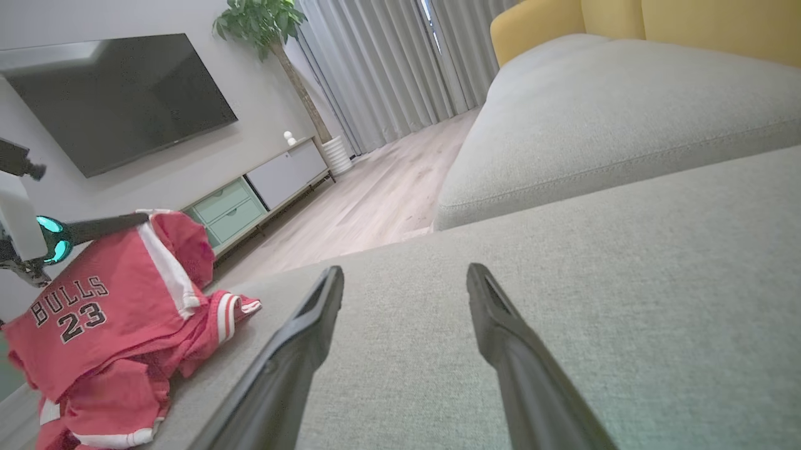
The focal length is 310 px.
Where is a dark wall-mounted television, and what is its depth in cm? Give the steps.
Position in the image: (119, 94)
Endpoints: (97, 41), (142, 157)
Size in pixels = sqrt((142 - 97)**2 + (157 - 41)**2) = 124 px
Physical size ~ 76.1 cm
Distance = focal length * physical size / size in pixels = 310 * 76.1 / 124 = 190.2 cm
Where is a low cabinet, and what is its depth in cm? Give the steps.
Position in the image: (269, 187)
Endpoints: (246, 172), (272, 213)
Size in pixels = sqrt((272 - 246)**2 + (213 - 172)**2) = 49 px
Physical size ~ 34.1 cm
Distance = focal length * physical size / size in pixels = 310 * 34.1 / 49 = 215.7 cm
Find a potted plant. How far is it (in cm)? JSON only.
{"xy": [263, 18], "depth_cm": 267.1}
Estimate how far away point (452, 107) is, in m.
3.366
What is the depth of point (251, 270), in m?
1.867
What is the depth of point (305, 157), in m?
2.781
